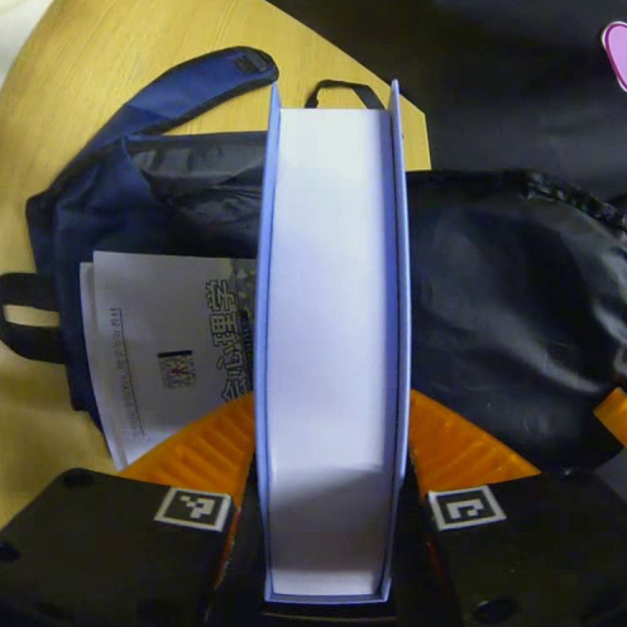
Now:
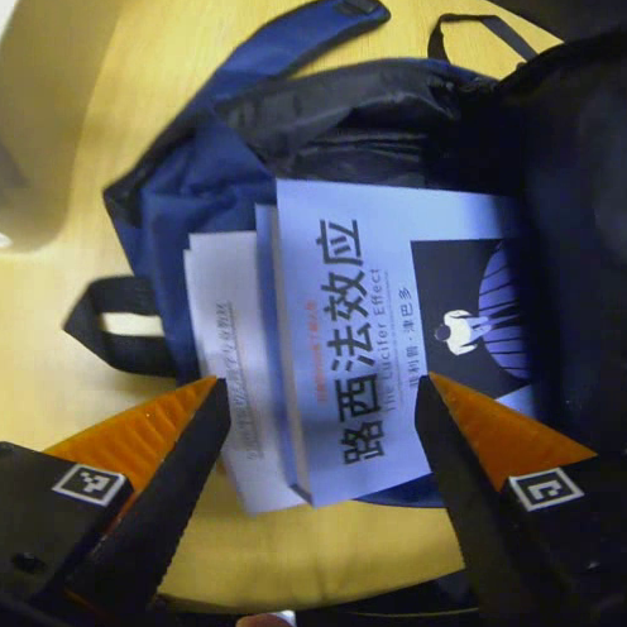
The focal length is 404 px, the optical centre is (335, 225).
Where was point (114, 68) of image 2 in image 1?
[42, 82]
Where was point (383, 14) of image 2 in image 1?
[273, 74]
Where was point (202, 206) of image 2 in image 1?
[101, 225]
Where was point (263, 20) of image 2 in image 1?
[173, 62]
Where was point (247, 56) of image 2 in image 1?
[153, 97]
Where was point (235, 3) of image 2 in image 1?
[154, 40]
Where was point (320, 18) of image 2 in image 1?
[220, 70]
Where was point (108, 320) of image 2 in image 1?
[10, 310]
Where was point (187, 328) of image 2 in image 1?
[79, 324]
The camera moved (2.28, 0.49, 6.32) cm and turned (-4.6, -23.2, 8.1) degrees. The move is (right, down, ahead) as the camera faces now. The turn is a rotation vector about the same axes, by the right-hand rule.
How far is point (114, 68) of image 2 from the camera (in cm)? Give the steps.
Match in image 1: (42, 82)
Lens distortion: too large to triangulate
Estimated depth ~ 24.0 cm
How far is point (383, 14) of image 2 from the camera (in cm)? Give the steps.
Match in image 1: (273, 74)
Lens distortion: too large to triangulate
Estimated depth ~ 33.8 cm
